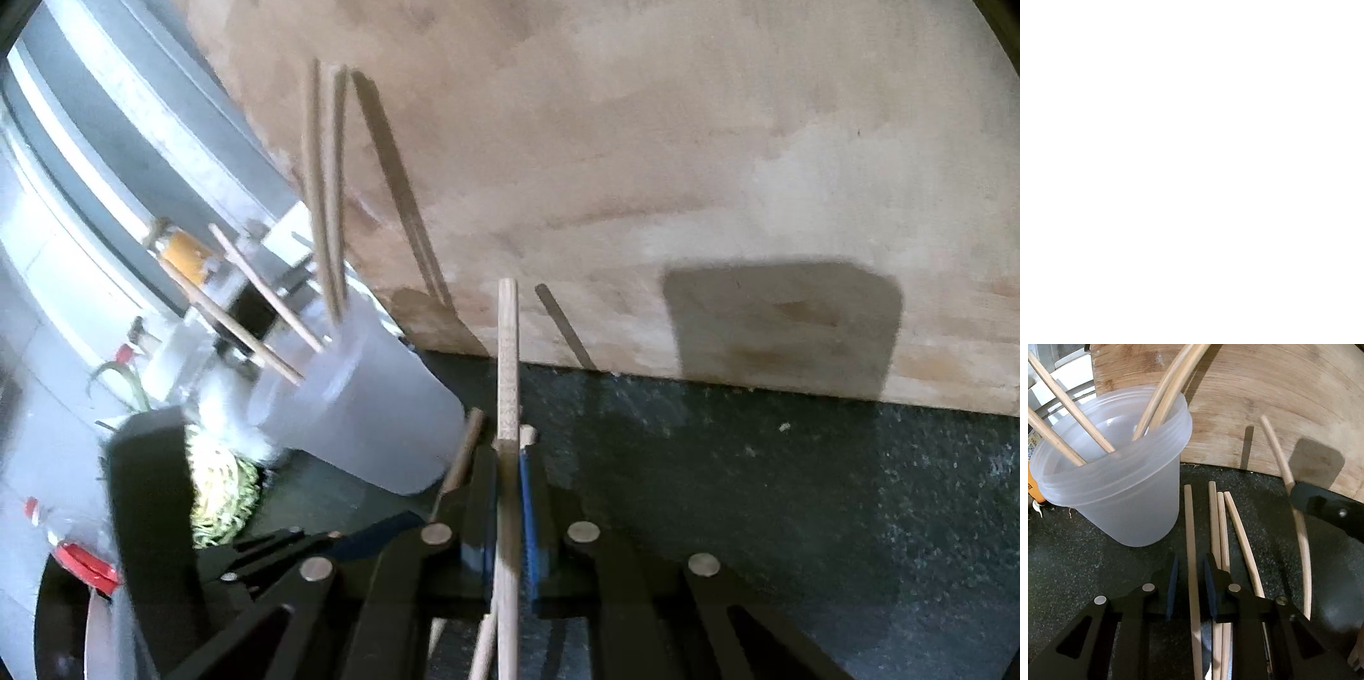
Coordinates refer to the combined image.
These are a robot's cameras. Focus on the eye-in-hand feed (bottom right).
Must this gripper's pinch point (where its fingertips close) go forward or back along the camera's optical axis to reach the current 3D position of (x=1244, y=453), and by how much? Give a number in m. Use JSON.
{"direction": "forward", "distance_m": 0.029}

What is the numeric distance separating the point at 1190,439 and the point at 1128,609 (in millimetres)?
155

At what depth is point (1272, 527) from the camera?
0.147 m

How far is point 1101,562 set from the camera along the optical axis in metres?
0.122

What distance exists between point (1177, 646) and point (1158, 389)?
0.579ft

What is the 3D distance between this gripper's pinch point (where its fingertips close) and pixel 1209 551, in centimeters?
1.8

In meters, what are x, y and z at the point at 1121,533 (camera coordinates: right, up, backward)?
(-0.049, -0.014, -0.097)

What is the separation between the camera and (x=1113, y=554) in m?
0.127

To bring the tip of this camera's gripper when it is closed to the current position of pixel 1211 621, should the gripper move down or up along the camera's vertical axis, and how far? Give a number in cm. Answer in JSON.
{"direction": "down", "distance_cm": 4.8}

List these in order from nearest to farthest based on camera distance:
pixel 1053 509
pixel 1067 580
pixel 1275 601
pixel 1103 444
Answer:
1. pixel 1275 601
2. pixel 1103 444
3. pixel 1067 580
4. pixel 1053 509

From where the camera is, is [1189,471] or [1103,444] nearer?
[1103,444]

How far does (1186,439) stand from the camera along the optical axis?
6.8 cm

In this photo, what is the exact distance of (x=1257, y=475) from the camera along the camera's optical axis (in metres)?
0.178

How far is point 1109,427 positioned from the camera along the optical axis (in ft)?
0.293

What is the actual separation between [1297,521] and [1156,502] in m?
0.094

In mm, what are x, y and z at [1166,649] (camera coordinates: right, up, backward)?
(-22, -110, -91)

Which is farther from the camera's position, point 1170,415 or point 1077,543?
point 1077,543

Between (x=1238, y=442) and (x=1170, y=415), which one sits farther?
(x=1238, y=442)

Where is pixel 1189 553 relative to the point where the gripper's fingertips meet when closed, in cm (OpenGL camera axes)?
(0.1, 0.4, -0.1)

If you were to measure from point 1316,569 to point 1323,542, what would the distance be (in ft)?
0.119

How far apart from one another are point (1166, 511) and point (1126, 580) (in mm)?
71

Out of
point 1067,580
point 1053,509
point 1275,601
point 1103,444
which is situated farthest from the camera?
point 1053,509

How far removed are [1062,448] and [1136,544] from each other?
9.4 cm

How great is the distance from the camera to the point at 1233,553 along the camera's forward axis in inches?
5.22

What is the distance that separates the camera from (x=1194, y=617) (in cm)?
10.3

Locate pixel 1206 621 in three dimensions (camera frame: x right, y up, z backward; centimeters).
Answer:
(0.9, -8.6, -10.4)

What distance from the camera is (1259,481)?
6.83 inches
